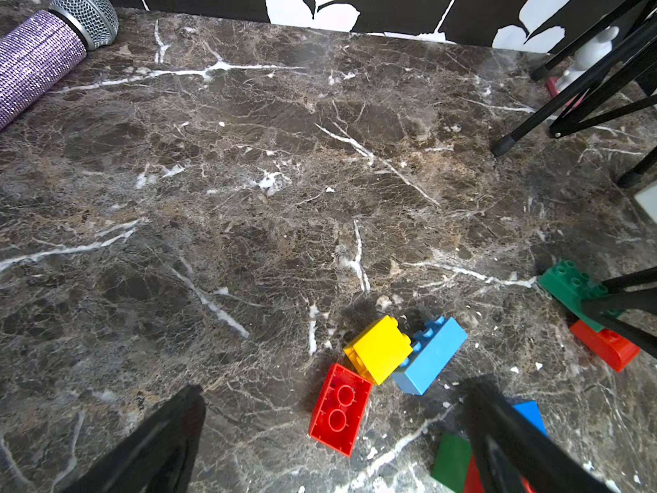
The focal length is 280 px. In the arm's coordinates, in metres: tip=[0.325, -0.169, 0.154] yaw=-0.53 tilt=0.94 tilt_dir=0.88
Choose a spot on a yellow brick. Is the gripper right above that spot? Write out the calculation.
Yellow brick: at (379, 348)
Where the gripper would land: (294, 389)
Offset right in the picture ≈ 0.061 m
Offset up in the picture ≈ 0.026 m
Picture right, in the arm's axes = (cos(yaw), sin(yaw)) = (cos(-0.53), sin(-0.53)) = (0.863, -0.506)
Picture up, in the arm's axes = (-sin(yaw), cos(yaw)) = (0.506, 0.863)
Move = offset right × picture right + offset up × picture up = 0.061 × (0.863, -0.506) + 0.026 × (0.506, 0.863) = (0.066, -0.008) m
Goal = tip + move = (0.325, -0.169) + (0.066, -0.008) = (0.391, -0.177) m
Distance to move = √(0.066² + (-0.008)²) = 0.066 m
Lined up (within 0.02 m)? 0.066 ≥ 0.02, so no
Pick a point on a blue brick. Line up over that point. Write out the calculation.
Blue brick: at (437, 344)
Where the gripper would land: (294, 389)
Offset right in the picture ≈ 0.110 m
Offset up in the picture ≈ 0.030 m
Picture right, in the arm's axes = (cos(yaw), sin(yaw)) = (cos(-0.53), sin(-0.53)) = (0.863, -0.506)
Picture up, in the arm's axes = (-sin(yaw), cos(yaw)) = (0.506, 0.863)
Move = offset right × picture right + offset up × picture up = 0.110 × (0.863, -0.506) + 0.030 × (0.506, 0.863) = (0.110, -0.030) m
Goal = tip + move = (0.325, -0.169) + (0.110, -0.030) = (0.435, -0.199) m
Distance to move = √(0.110² + (-0.030)²) = 0.114 m
Lined up already (within 0.02 m)? 0.114 ≥ 0.02, so no
